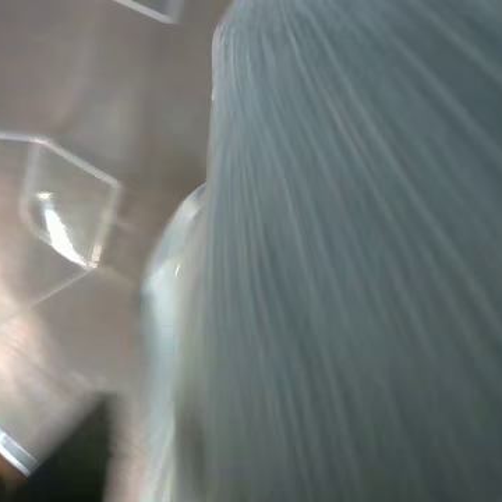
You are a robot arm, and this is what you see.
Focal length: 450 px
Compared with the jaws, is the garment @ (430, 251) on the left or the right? Right
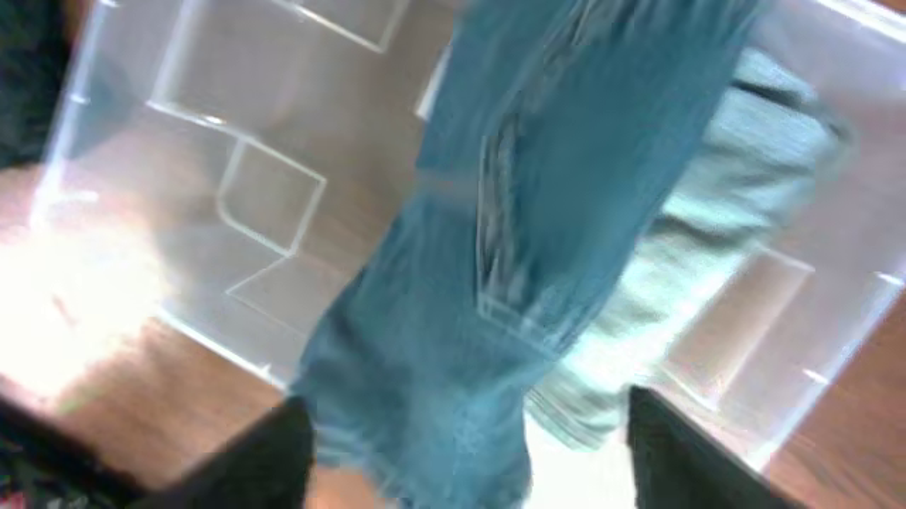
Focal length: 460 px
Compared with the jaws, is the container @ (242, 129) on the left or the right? Left
